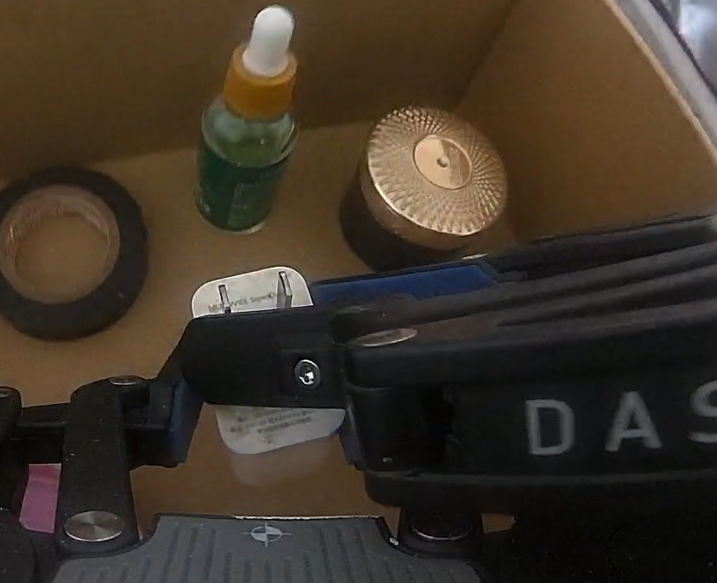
> Of the spot at pixel (x=175, y=18) and the spot at pixel (x=596, y=184), which lies nearer to the camera?
spot at pixel (x=175, y=18)
> Camera distance of the spot at pixel (x=169, y=480) (inches)? Number only.
7.4
> How far are the spot at pixel (x=596, y=184) and the spot at pixel (x=98, y=246) from each other (inches)? Number only.
7.5
> What depth does the camera see the spot at pixel (x=604, y=105) at (inches)? Number only.
8.0
> Give the 3D distance separating the spot at pixel (x=175, y=18) and the spot at pixel (x=604, y=105). [inches] Number only.
6.3
